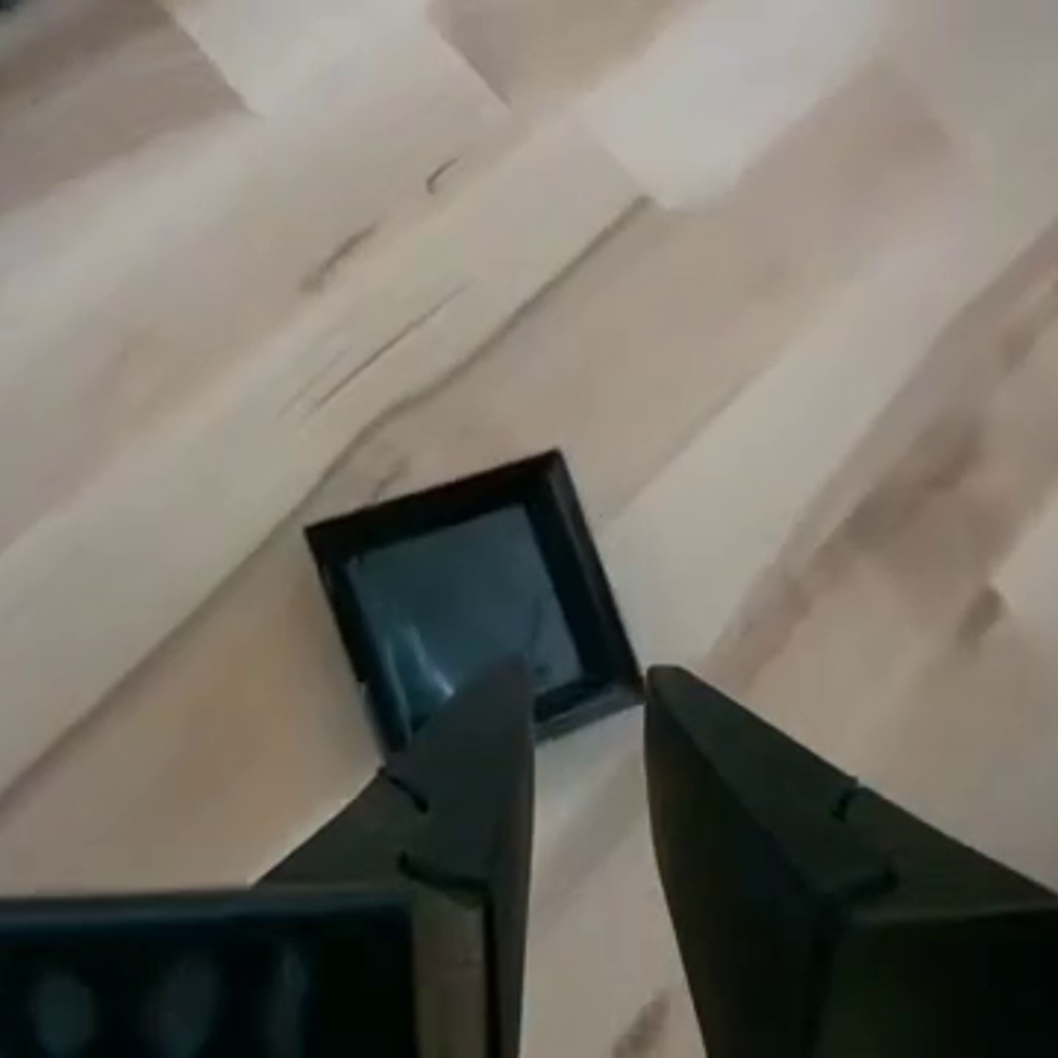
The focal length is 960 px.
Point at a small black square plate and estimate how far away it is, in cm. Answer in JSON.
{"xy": [468, 601], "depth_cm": 22.5}
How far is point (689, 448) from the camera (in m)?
0.248
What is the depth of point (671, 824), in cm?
9.2
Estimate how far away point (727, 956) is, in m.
0.078
